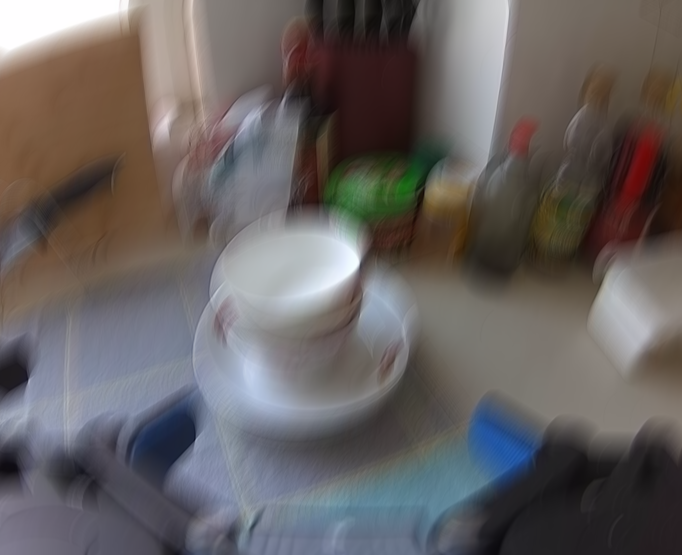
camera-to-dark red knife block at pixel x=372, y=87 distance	18.3 inches
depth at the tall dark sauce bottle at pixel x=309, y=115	18.0 inches
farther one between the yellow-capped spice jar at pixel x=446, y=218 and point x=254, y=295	the yellow-capped spice jar at pixel x=446, y=218
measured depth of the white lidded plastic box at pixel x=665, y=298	13.1 inches
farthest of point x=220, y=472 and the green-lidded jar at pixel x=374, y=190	the green-lidded jar at pixel x=374, y=190
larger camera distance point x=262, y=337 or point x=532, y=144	point x=532, y=144
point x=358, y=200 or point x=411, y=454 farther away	point x=358, y=200
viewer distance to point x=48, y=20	17.7 inches
